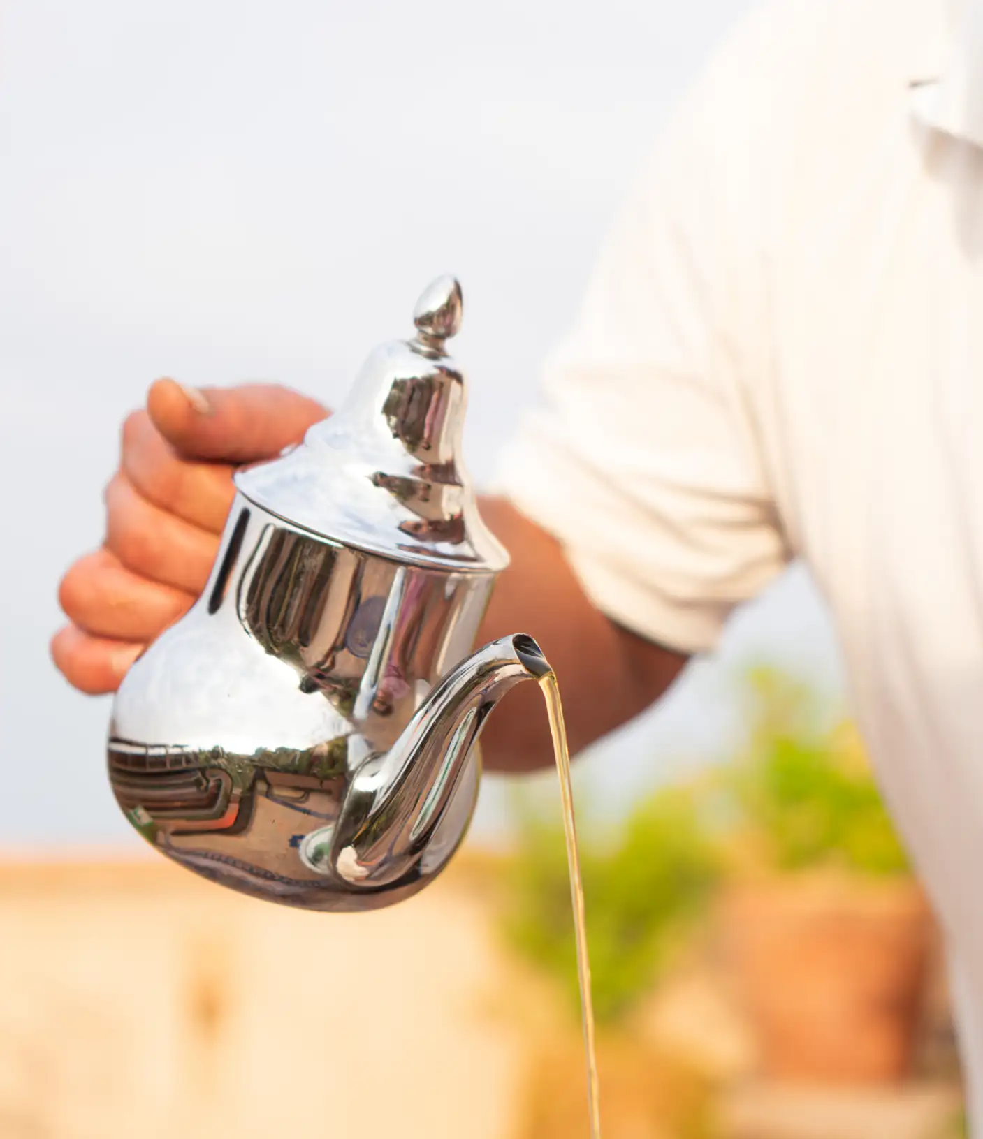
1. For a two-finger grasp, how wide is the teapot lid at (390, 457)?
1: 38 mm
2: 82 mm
2
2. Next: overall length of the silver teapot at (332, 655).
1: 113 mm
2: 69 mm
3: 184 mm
3
